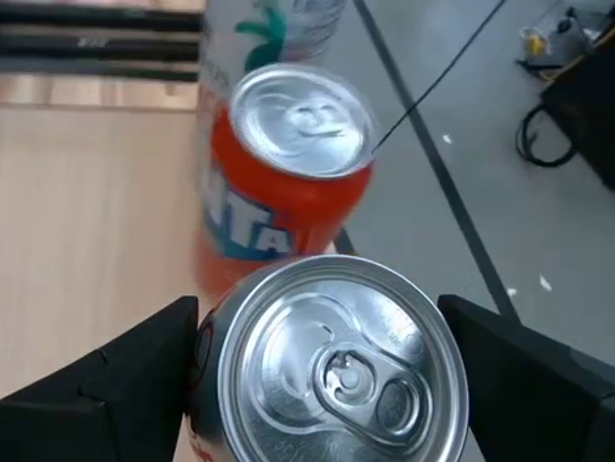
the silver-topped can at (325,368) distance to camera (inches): 3.4
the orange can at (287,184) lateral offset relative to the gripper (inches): 0.4 to the left
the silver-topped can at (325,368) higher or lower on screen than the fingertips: lower
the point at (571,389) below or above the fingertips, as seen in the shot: below
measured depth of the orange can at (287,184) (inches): 5.9
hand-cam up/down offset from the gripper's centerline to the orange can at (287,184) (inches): 0.8 up
